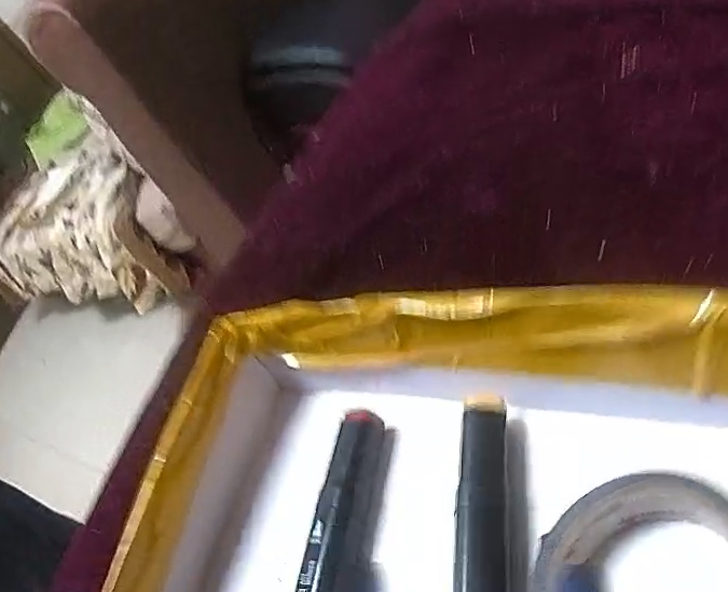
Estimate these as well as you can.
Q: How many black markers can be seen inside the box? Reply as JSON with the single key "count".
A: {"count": 2}
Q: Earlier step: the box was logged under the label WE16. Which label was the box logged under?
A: The box was logged under the label WE16.
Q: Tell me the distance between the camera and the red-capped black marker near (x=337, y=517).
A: Maybe 0.187 metres.
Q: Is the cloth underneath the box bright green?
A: No, the cloth is dark maroon.
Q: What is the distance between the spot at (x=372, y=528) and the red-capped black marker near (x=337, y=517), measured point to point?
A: My estimate is 0.012 metres.
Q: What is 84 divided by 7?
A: It is 12
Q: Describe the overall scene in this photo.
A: A shallow box with a white interior and shiny golden-yellow edging sits on a dark maroon cloth. Inside it are two dark markers and part of a round, ring-shaped item. Beyond the cloth, a pale floor and a patterned bundle of fabric are visible at the left.
